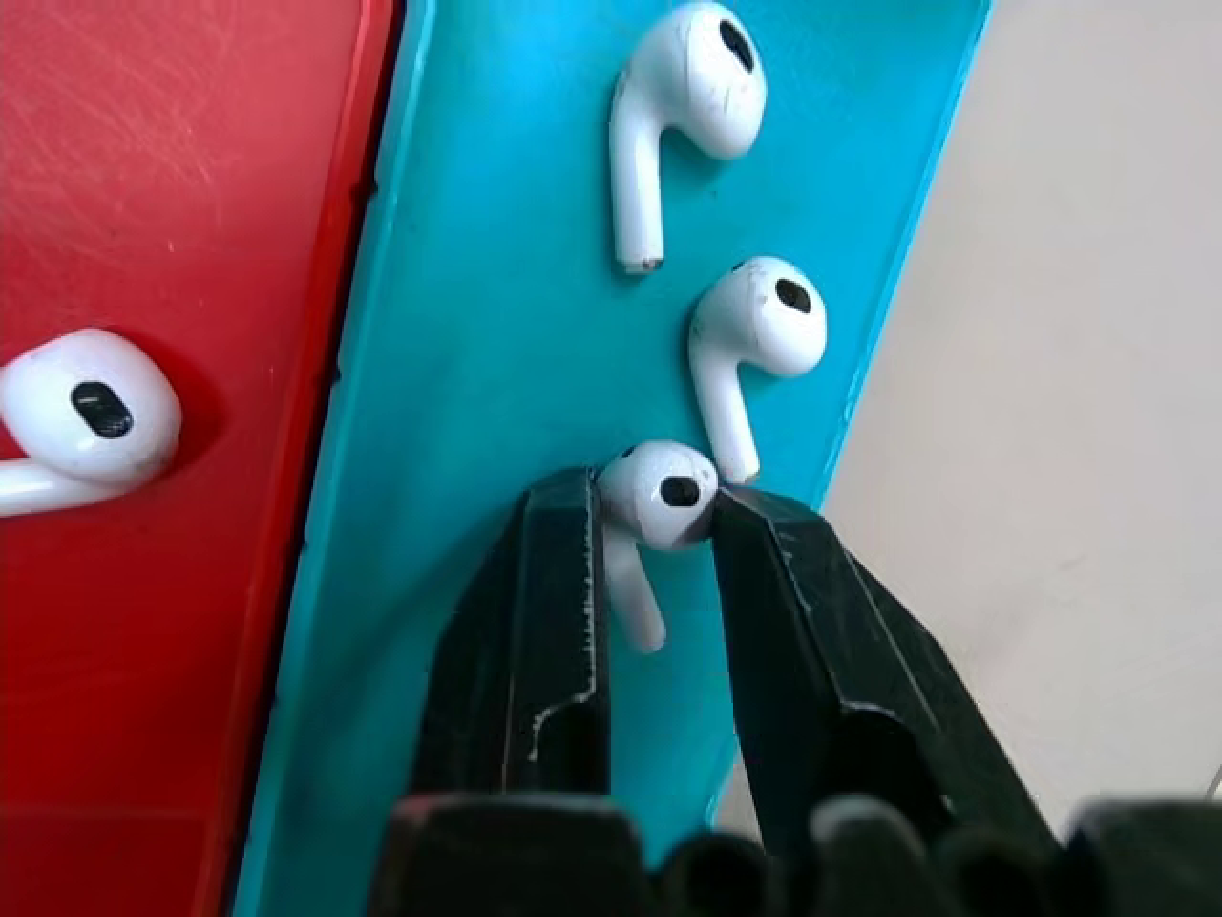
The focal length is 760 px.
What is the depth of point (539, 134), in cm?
9.5
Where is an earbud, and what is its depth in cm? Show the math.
Location: (90, 409)
Endpoints: (72, 333), (96, 501)
Span in pixels = √((96 - 72)² + (501 - 333)²) = 170 px
Actual span ≈ 1.8 cm
Distance = focal length · actual span / span in pixels = 760 · 1.8 / 170 = 8.0 cm
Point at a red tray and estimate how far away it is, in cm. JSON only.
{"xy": [184, 142], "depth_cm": 8.4}
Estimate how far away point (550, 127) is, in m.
0.10
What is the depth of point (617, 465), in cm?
9.3
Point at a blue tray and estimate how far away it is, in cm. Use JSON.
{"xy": [503, 358], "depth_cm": 10.1}
